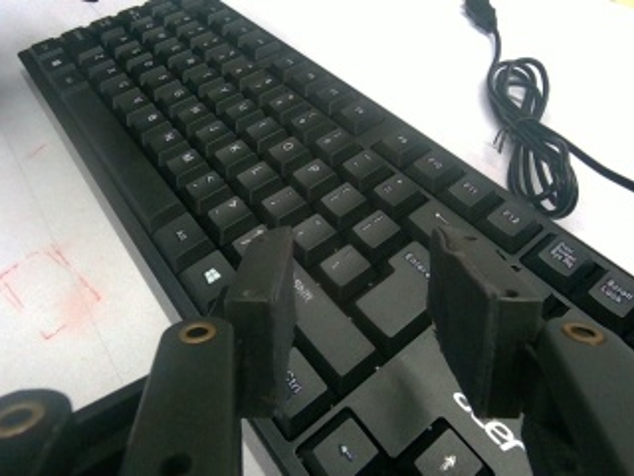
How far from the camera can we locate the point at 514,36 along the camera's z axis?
11.18 inches

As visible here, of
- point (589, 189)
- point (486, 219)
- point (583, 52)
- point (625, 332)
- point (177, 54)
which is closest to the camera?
point (625, 332)

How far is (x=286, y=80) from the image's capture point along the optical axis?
0.226 meters

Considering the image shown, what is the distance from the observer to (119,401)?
63mm

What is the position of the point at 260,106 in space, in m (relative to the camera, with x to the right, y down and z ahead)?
(-0.028, -0.066, 0.215)

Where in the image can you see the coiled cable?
(528, 139)

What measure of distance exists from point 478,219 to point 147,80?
0.183 meters

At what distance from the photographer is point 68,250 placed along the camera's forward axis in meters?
0.187

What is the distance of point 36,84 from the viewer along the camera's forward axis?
24.7 cm

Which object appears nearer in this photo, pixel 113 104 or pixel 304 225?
pixel 304 225

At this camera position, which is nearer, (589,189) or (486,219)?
(486,219)

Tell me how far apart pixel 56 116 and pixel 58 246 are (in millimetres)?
80

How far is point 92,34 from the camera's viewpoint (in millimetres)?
271

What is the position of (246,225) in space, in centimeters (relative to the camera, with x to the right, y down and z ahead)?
(-2.7, -0.5, 16.6)

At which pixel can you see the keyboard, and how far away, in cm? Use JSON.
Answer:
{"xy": [232, 129], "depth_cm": 20.6}

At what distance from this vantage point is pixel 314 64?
0.762 ft

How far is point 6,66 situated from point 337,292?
283 millimetres

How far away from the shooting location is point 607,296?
136mm

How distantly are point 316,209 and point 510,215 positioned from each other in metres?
0.073
